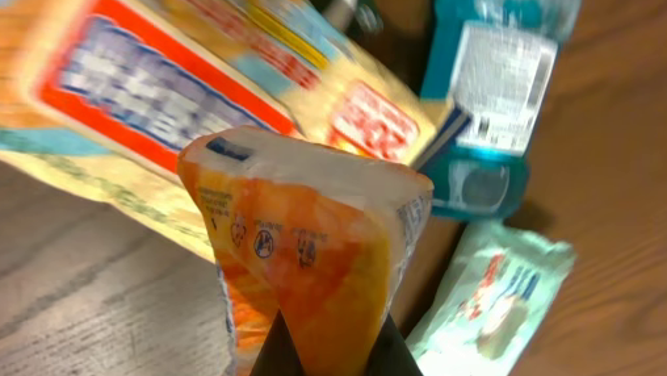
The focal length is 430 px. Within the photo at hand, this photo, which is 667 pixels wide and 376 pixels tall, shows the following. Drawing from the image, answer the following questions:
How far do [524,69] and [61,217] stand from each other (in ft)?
0.761

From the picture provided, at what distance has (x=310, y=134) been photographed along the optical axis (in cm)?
17.0

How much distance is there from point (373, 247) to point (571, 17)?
0.203 meters

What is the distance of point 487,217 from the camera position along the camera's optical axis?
230 millimetres

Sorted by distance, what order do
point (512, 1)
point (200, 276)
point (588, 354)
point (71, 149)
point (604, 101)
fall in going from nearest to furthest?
point (71, 149) → point (512, 1) → point (200, 276) → point (604, 101) → point (588, 354)

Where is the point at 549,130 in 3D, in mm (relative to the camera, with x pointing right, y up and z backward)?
(139, 37, -278)

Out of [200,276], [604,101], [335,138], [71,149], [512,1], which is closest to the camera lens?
[71,149]

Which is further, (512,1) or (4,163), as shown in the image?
(512,1)

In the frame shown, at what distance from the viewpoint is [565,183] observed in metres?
0.298

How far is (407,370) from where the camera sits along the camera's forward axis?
65 millimetres

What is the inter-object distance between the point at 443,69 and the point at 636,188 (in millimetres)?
217

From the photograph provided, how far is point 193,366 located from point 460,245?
0.571 feet

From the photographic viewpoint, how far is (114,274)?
20.9 centimetres

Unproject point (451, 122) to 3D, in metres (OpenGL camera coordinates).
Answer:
(0.054, 0.030, -0.199)

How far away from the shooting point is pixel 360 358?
0.073m

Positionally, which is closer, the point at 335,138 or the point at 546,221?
the point at 335,138

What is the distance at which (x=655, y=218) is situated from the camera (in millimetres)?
344

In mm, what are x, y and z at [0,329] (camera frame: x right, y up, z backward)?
(-159, -67, -197)

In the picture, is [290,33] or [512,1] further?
[512,1]

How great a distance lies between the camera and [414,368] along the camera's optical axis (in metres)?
0.066

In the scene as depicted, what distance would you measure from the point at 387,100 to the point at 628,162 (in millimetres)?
236

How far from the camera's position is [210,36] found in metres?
0.150

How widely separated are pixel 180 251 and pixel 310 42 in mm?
126
